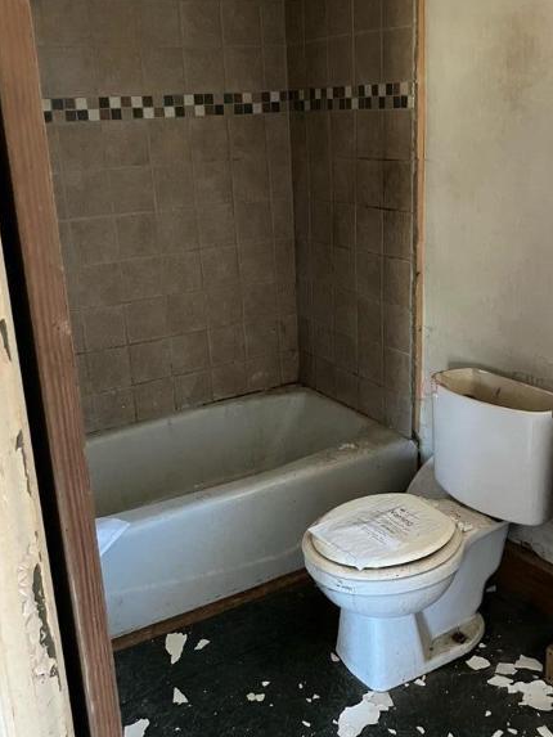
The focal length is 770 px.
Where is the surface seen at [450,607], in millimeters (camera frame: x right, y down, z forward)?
(508, 696, 2257)

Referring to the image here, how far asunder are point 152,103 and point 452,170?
1.15m

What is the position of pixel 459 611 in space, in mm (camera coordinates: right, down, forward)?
(541, 716, 2284)

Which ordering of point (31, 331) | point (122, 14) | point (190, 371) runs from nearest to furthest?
point (31, 331), point (122, 14), point (190, 371)

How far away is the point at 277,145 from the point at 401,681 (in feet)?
6.61

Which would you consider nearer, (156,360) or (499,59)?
(499,59)

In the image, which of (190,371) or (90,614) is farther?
(190,371)

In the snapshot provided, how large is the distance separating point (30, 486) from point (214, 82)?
2625mm

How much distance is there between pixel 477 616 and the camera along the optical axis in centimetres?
232

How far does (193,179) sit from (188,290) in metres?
0.43

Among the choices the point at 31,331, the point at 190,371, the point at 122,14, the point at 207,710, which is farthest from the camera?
the point at 190,371

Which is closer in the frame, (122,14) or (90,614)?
(90,614)

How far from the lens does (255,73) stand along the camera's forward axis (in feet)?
9.69

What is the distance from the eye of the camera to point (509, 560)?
96.0 inches

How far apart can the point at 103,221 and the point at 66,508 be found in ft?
7.84

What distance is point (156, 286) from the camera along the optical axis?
9.84 ft

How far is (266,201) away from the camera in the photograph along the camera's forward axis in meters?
3.12

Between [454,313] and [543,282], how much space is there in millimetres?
390

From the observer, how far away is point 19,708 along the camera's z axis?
547mm

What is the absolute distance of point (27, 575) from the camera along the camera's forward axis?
54cm

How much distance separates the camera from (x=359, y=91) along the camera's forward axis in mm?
2640

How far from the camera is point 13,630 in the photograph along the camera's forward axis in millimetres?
531

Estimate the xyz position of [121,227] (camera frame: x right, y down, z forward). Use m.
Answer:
(-0.57, -0.52, 2.88)
